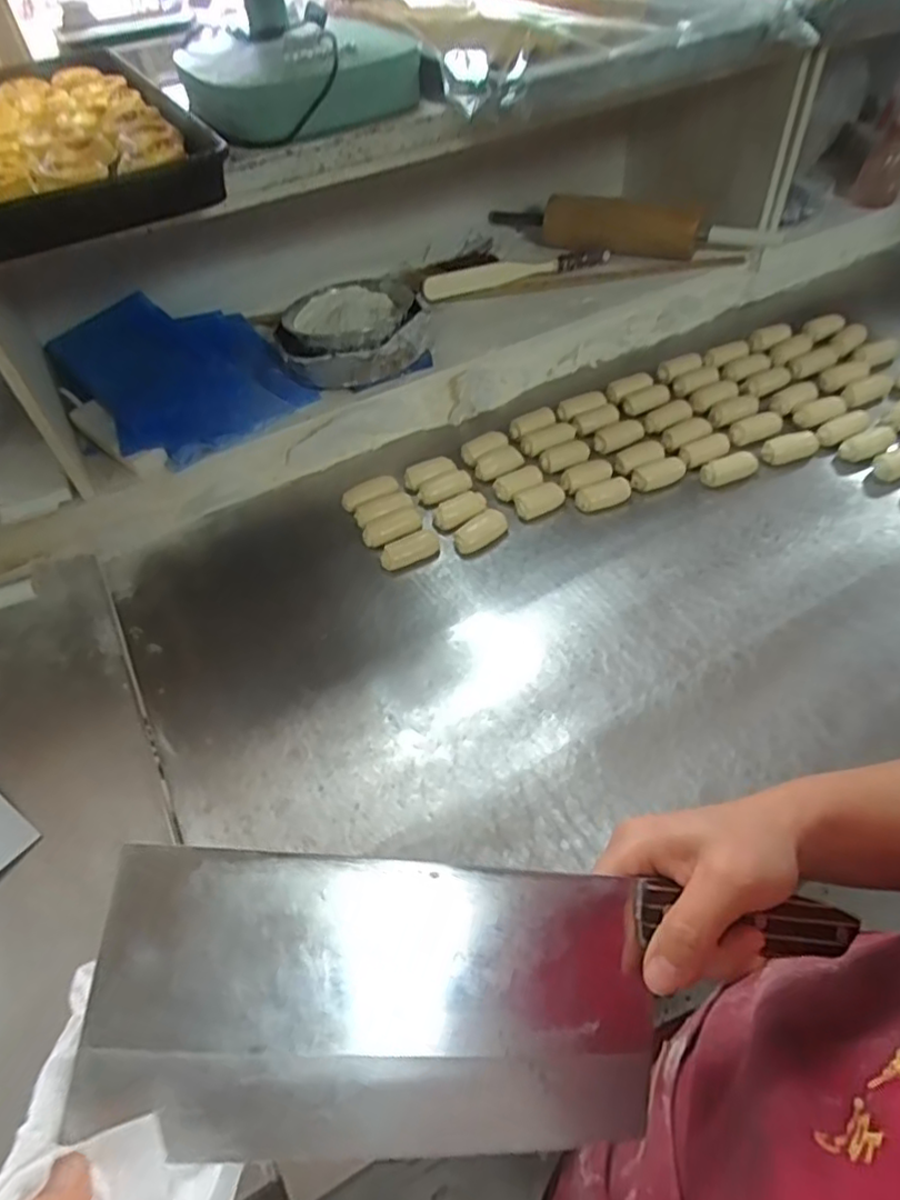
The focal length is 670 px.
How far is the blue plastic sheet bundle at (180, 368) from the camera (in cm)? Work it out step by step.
Opposite edges: (45, 349), (317, 397)
Real size ≈ 38.9 cm
Size in the image = √((317 − 45)² + (397 − 349)²) = 276 px
Depth = focal length × real size / size in the image = 670 × 38.9 / 276 = 94.4 cm
